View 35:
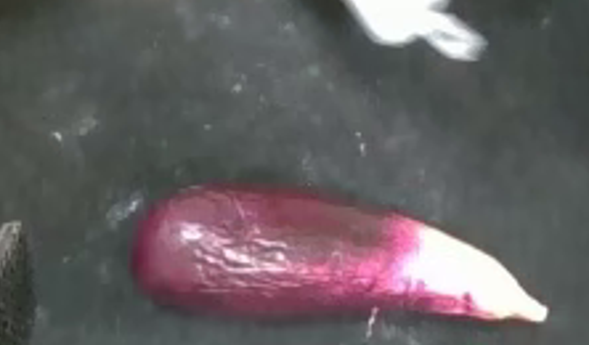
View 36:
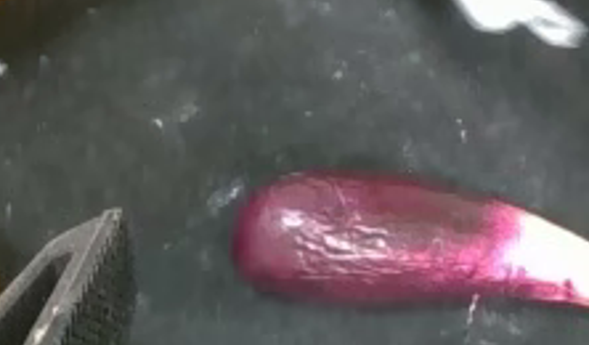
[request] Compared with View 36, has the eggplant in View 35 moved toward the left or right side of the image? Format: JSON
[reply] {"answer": "left"}
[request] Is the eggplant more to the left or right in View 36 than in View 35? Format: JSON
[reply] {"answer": "right"}
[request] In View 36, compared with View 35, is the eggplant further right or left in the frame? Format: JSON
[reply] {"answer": "right"}
